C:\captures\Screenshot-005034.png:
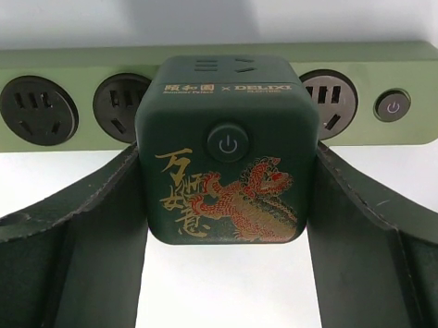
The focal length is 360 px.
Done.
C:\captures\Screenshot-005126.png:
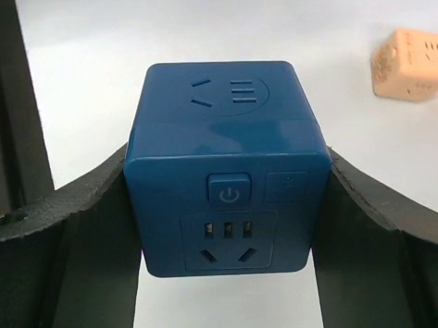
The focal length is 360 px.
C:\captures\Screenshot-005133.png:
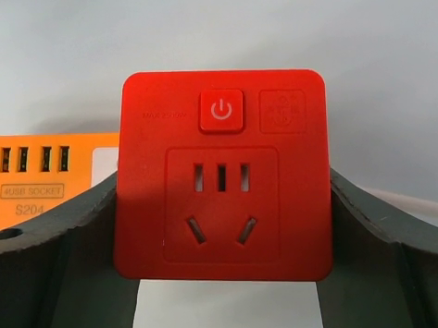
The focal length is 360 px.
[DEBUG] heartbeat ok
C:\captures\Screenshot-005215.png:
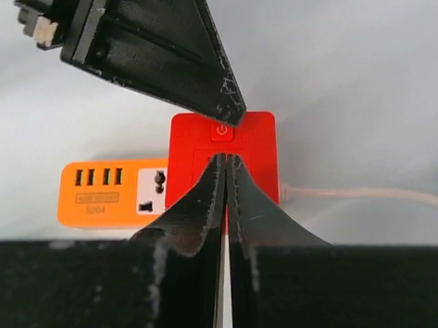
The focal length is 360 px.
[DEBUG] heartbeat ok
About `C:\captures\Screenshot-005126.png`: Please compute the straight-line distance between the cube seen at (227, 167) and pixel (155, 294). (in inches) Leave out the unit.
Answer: 10.6
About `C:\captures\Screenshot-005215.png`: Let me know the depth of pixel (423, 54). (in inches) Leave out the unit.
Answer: 12.2
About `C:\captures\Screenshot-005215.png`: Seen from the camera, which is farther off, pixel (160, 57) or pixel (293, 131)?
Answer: pixel (293, 131)
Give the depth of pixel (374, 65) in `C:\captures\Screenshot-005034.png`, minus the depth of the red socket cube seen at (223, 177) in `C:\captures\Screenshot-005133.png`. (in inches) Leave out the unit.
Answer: 3.0
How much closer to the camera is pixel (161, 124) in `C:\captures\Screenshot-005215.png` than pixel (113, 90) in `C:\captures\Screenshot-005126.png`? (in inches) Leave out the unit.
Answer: 4.1
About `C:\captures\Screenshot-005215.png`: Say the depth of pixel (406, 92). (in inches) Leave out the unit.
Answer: 11.9
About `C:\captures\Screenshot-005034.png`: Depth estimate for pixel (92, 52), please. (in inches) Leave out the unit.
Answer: 8.2
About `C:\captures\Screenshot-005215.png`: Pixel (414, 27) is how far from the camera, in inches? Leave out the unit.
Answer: 12.6
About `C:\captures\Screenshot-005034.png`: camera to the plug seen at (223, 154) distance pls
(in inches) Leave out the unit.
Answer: 4.7
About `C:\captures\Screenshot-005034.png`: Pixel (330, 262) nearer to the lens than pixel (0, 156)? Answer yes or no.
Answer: Yes
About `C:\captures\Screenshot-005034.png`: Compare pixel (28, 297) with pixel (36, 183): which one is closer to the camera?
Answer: pixel (28, 297)
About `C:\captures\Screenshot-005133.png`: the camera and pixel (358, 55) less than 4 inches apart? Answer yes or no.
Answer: No
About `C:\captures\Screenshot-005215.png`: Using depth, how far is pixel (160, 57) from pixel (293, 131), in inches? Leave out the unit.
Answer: 6.6
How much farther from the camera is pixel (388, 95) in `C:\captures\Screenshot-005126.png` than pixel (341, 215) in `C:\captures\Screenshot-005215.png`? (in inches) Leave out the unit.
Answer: 6.1
